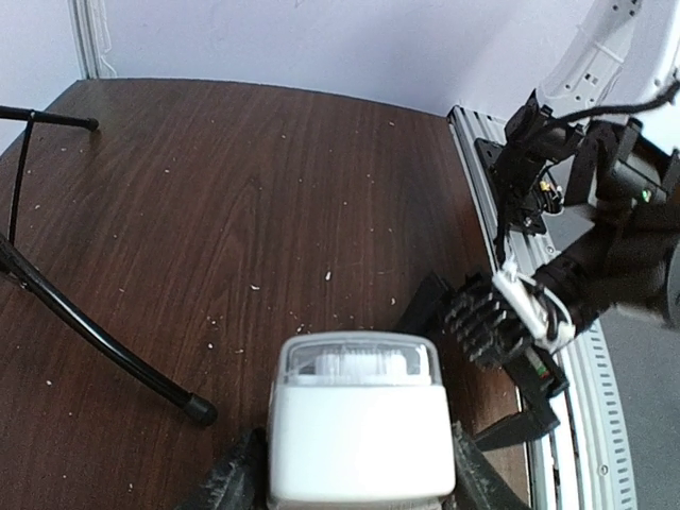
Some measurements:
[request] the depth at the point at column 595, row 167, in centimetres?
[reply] 20.4 centimetres
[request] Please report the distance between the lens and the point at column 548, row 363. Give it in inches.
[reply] 7.3 inches
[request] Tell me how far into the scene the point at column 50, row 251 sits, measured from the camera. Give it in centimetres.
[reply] 28.1 centimetres
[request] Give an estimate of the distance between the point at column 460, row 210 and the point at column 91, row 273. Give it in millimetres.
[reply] 418 millimetres
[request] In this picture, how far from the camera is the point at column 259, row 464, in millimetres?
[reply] 74 millimetres
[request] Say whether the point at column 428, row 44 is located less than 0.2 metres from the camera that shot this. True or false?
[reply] False
